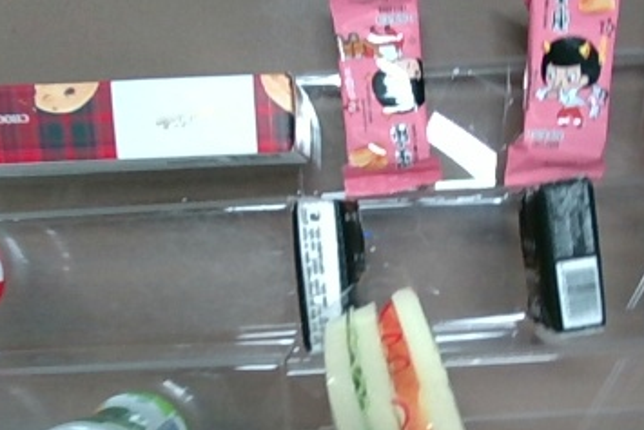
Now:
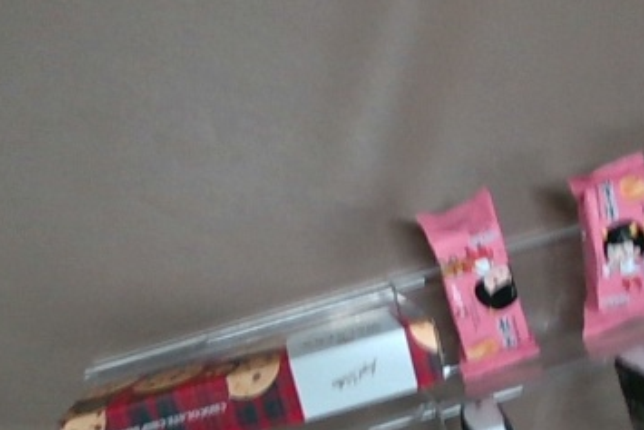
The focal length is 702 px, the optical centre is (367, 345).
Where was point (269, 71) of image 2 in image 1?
out of view
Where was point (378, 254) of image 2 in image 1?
[294, 51]
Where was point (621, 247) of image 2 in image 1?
[565, 72]
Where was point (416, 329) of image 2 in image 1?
[267, 79]
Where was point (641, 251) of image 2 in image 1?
[589, 82]
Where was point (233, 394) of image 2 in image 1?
[39, 106]
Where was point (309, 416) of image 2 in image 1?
[123, 157]
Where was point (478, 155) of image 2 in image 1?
out of view
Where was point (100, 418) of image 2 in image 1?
out of view
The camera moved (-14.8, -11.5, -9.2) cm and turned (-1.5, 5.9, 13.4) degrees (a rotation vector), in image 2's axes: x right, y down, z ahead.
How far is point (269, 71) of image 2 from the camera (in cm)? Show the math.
Match in image 1: out of view, so can't triangulate
Estimated depth ≈ 50.9 cm
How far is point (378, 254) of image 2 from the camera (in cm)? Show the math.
Match in image 1: (294, 51)
Lens distortion: small
With the camera's turn undone = (294, 51) rotated by (1.5, -5.9, -13.4) degrees = (148, 57)
Disparity in x = 148 - 378 = -230 px
Pixels from centre = 148 - 367 = -219 px
Depth = (focal length · move right - pixels from centre · move ahead) / disparity = (702 · (-14.8) - (-219) · (-9.2)) / (-230) = (-10389.6 - 2014.8) / (-230) = -12404.4 / (-230) = 53.9 cm
